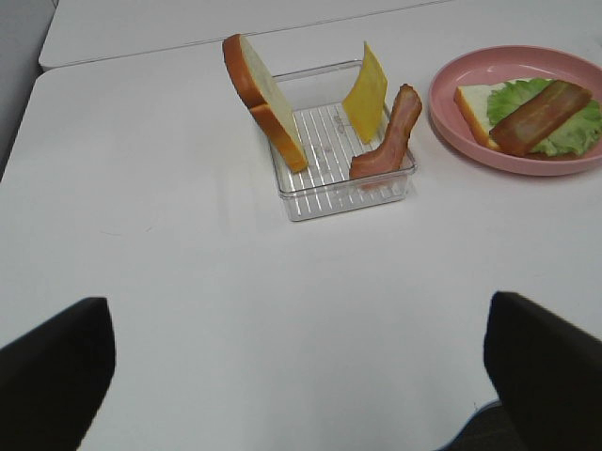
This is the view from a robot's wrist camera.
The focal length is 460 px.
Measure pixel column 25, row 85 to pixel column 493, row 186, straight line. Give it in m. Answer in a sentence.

They're about 0.638 m apart.

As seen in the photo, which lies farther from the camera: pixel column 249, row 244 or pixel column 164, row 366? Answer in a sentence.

Pixel column 249, row 244 is further.

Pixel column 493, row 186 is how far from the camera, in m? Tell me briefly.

About 0.472 m from the camera.

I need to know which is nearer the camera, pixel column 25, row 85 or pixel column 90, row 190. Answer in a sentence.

That's pixel column 90, row 190.

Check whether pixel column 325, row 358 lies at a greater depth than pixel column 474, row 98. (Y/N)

N

